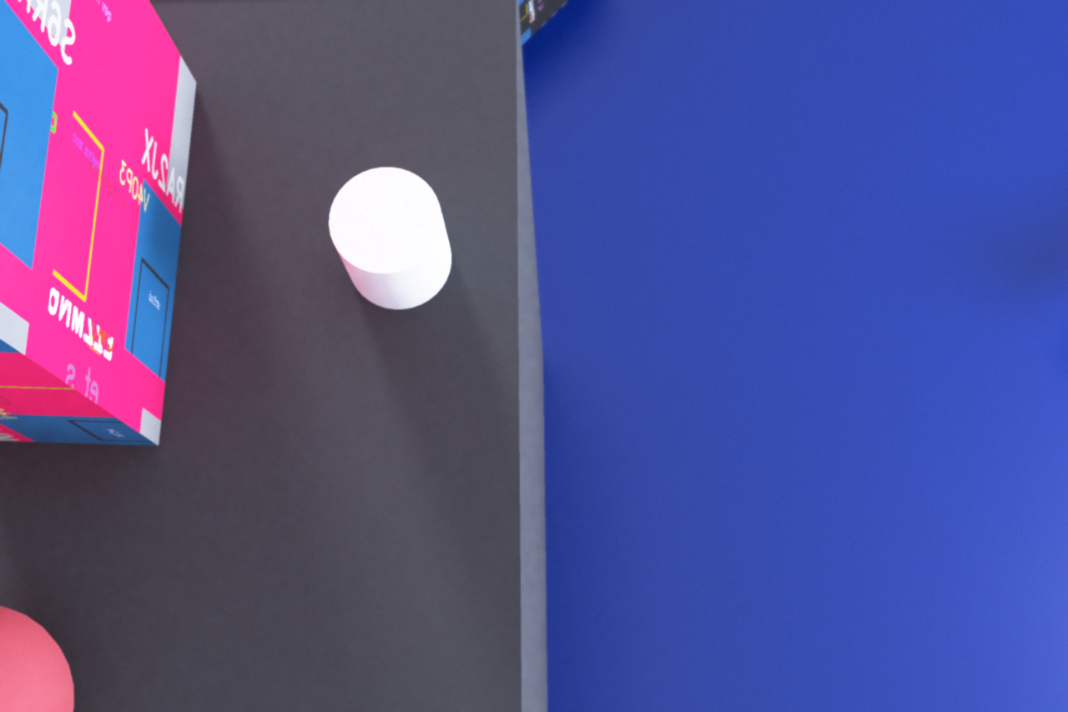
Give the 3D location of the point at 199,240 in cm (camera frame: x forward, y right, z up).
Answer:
(32.7, -7.7, 2.7)

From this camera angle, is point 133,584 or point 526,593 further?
point 526,593

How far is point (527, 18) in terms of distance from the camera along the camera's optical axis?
2.440 ft

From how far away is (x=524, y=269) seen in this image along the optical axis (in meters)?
0.38

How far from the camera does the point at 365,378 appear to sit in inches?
12.51

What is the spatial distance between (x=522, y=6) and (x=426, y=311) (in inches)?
17.29

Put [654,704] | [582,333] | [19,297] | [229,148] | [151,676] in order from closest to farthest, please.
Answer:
[19,297], [151,676], [229,148], [654,704], [582,333]

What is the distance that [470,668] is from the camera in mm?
301

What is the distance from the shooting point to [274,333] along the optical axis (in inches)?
12.64

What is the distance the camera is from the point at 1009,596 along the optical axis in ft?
2.25

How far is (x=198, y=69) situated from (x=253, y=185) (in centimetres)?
3.3

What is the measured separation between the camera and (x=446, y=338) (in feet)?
1.05

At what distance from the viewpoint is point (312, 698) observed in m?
0.30

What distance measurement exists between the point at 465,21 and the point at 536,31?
0.44 m

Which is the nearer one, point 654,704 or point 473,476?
point 473,476

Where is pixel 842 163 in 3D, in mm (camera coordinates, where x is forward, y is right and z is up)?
(744, 162, 101)

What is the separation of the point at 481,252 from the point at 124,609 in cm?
11.1
